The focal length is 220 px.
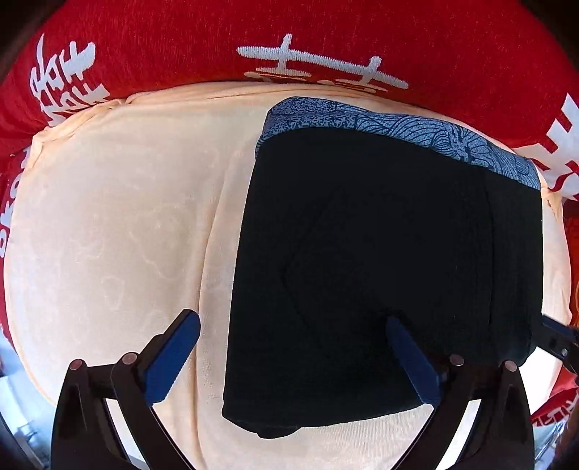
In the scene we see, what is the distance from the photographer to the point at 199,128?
0.188m

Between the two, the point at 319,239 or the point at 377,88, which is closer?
the point at 319,239

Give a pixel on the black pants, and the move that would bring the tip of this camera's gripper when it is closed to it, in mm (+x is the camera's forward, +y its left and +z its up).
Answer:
[391, 253], offset (-21, -52, 31)

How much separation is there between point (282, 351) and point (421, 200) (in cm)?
11.3

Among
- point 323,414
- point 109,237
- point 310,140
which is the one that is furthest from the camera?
point 109,237

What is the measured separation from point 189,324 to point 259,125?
18.0 cm

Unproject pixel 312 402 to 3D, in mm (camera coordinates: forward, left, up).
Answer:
(91, -10, -77)

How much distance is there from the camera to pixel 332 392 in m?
0.093

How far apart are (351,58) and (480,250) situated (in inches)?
6.93

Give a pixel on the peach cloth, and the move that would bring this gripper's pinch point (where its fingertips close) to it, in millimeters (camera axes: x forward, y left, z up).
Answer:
[108,235], offset (37, 182, 46)

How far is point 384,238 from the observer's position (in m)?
0.111

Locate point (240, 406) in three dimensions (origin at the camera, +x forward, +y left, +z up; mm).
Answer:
(92, 27, -82)

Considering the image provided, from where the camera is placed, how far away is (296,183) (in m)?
0.112

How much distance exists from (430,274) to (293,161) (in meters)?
0.099

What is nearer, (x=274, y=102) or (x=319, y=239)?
(x=319, y=239)

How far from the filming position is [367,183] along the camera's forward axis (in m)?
0.114

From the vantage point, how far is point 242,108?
0.623 feet

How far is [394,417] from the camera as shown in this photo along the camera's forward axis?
140 mm

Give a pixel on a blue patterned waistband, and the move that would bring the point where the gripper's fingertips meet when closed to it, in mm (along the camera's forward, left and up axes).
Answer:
[398, 125], offset (-16, -67, 111)

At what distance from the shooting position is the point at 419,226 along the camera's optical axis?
0.112 metres
